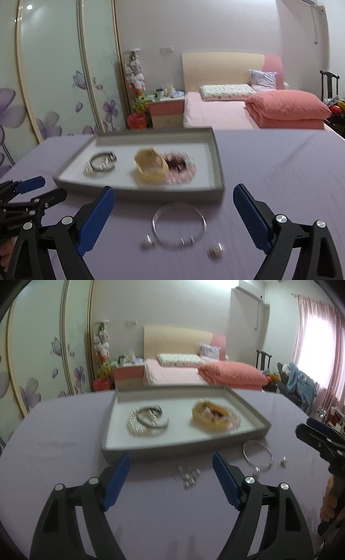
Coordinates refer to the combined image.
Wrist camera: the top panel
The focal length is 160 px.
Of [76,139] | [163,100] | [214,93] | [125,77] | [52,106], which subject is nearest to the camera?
[76,139]

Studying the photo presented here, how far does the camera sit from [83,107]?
1364mm

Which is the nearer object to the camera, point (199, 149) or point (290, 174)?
point (290, 174)

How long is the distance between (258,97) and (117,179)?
1.253 m

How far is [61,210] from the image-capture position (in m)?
0.224

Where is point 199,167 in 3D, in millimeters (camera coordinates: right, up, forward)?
(53, -53, 306)

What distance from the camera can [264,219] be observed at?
0.067m

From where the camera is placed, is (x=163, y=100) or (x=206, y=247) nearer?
(x=206, y=247)

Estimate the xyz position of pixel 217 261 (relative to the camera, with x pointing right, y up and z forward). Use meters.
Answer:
(0.052, -0.143, 0.140)

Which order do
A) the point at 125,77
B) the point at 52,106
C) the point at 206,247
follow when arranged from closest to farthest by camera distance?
the point at 206,247, the point at 52,106, the point at 125,77

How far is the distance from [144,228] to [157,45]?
2278 millimetres

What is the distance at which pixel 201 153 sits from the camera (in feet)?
1.135

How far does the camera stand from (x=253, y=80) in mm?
1849

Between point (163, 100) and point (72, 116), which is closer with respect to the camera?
point (72, 116)

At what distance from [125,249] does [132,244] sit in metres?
0.013

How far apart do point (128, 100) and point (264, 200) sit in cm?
241.0

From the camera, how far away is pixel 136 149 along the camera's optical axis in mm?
392

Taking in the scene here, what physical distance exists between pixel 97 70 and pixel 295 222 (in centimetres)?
194.5

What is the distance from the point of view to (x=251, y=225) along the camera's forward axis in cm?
7.6

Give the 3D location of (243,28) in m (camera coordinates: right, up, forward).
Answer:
(0.982, 1.574, 1.658)

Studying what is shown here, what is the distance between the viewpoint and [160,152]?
0.372 m

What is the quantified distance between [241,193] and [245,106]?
1547mm

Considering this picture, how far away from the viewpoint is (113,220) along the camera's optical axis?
21.0 centimetres
